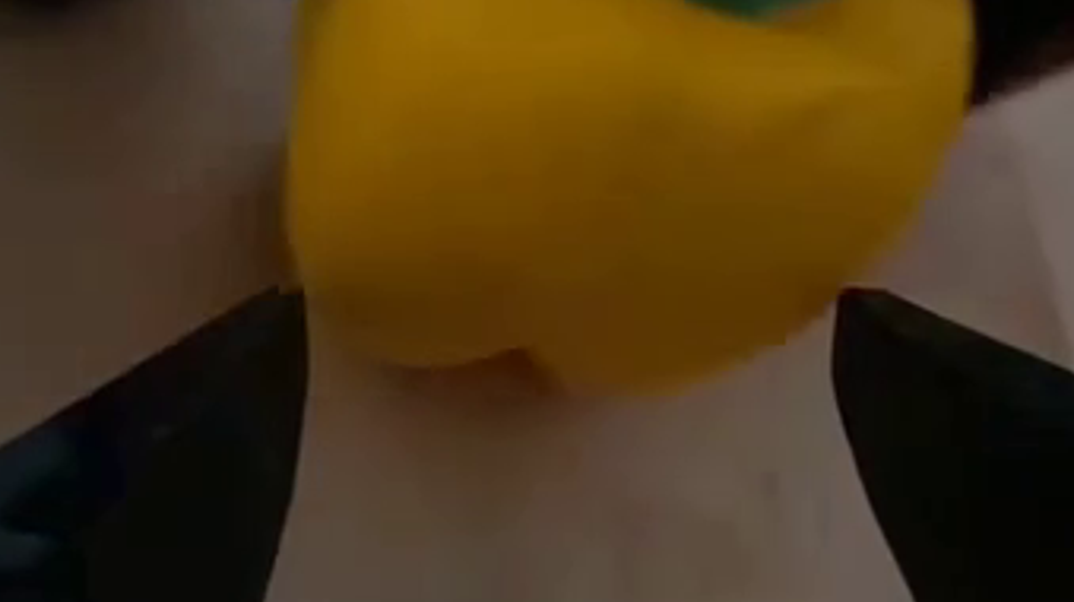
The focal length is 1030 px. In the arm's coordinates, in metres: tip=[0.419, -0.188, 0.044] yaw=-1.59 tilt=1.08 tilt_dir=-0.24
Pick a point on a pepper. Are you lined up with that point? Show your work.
Pepper: at (641, 30)
Spot straight below the gripper: (461, 478)
Offset right in the image ≈ -0.008 m, ignoring height (the point only appears right of the landing spot because of the viewpoint)
Offset up in the image ≈ 0.014 m
Image right, in the arm's axes = (cos(yaw), sin(yaw)) = (cos(-1.59), sin(-1.59)) = (-0.019, -1.000)
Image up, in the arm's axes = (-sin(yaw), cos(yaw)) = (1.000, -0.019)
Move = offset right · image right + offset up · image up = -0.008 · (-0.019, -1.000) + 0.014 · (1.000, -0.019) = (0.014, 0.008) m
New position = tip + move = (0.419, -0.188) + (0.014, 0.008) = (0.433, -0.180) m
Length of the move = √(0.014² + 0.008²) = 0.016 m
Lined up (within 0.02 m)? 0.016 < 0.02, so yes
